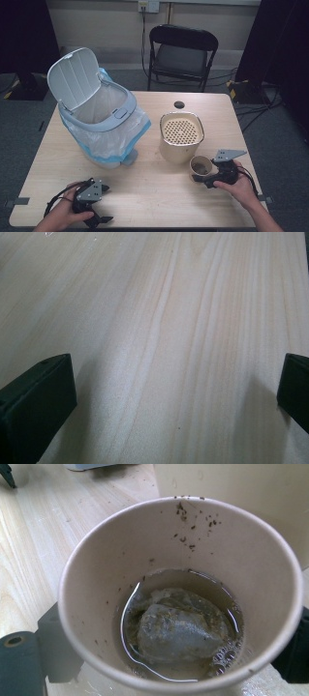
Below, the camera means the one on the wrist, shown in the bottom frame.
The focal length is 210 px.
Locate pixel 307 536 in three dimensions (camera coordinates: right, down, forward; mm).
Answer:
(88, -25, 121)

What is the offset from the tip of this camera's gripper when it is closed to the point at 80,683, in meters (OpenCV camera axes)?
(-0.052, 0.058, 0.015)

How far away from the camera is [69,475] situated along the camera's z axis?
0.969ft

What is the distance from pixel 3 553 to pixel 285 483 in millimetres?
243

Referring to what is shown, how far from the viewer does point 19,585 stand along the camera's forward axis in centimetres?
18.2

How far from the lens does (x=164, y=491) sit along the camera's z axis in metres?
0.154

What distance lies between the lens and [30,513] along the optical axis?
9.78 inches

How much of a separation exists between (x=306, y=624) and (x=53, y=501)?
0.928 ft

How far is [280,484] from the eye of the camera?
3.76 inches

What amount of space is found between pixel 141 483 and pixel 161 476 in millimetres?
121

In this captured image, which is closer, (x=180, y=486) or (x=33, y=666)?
(x=33, y=666)

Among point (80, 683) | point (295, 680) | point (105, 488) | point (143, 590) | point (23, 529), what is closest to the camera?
point (295, 680)

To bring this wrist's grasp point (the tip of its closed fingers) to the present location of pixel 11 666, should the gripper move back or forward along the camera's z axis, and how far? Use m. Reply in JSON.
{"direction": "back", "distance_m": 0.061}

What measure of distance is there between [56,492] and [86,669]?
23.7 cm

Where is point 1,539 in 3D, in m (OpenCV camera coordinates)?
(-0.168, -0.045, 0.225)

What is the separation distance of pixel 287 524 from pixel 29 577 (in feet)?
0.654

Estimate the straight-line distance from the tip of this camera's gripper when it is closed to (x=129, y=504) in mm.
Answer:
152

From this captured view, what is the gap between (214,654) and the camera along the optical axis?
8.6 cm

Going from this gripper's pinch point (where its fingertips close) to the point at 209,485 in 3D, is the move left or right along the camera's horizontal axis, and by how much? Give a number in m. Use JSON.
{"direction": "right", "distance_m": 0.023}

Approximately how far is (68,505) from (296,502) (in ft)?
0.757

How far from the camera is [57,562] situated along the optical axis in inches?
7.56

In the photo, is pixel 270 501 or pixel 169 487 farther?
pixel 169 487

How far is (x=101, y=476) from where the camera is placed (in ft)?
0.919

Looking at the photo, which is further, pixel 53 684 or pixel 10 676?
pixel 53 684

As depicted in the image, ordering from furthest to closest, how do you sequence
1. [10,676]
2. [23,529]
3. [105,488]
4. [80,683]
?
1. [105,488]
2. [23,529]
3. [80,683]
4. [10,676]

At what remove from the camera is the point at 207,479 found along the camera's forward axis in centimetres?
11.1

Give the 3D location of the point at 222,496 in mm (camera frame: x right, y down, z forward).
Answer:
(36, -45, 112)
